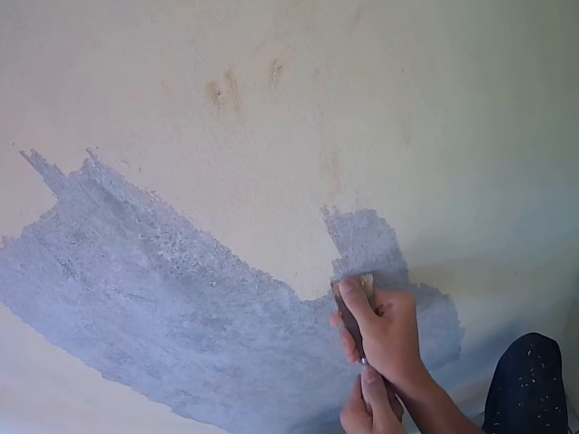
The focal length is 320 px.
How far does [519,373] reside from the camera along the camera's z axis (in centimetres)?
39.9

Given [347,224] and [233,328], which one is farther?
[233,328]

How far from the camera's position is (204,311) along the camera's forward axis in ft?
1.178

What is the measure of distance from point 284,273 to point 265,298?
0.042 m

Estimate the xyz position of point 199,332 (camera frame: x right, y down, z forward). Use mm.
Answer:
(-112, 146, 377)

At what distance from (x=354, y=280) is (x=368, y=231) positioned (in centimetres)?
5.9

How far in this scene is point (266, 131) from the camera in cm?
26.1

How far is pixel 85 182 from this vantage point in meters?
0.257

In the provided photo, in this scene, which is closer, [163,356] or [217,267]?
[217,267]

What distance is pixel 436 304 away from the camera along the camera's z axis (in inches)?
16.45

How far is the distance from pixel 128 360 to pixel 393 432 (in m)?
0.371

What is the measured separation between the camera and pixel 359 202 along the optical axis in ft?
1.010

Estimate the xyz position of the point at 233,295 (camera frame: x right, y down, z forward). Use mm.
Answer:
(-62, 88, 351)

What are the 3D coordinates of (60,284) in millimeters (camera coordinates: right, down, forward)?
(-277, 83, 312)

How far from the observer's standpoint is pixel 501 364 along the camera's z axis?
465 millimetres

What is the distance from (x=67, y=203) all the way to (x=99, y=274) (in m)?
0.095

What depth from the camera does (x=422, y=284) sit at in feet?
1.275

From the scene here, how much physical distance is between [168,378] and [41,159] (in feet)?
1.204

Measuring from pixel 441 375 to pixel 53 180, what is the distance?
0.726 metres

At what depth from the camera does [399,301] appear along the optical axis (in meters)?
0.328
